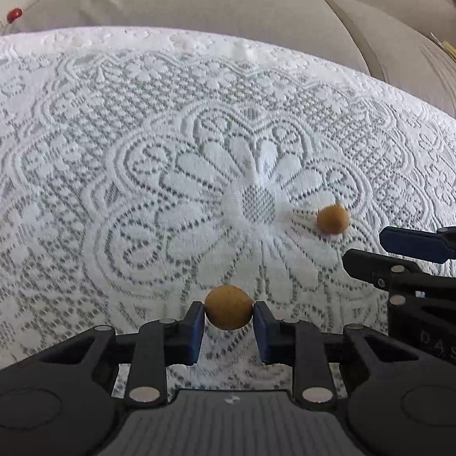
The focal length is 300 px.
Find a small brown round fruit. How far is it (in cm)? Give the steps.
Position in the image: (227, 303)
Opposite edges: (228, 285), (228, 329)
Apparent span = 329 − 285 = 44 px
Physical span ≈ 2.4 cm
Distance from the camera = focal length × physical span ÷ apparent span = 300 × 2.4 ÷ 44 = 16.4 cm
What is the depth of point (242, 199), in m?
0.23
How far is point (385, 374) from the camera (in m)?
0.06
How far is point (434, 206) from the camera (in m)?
0.29
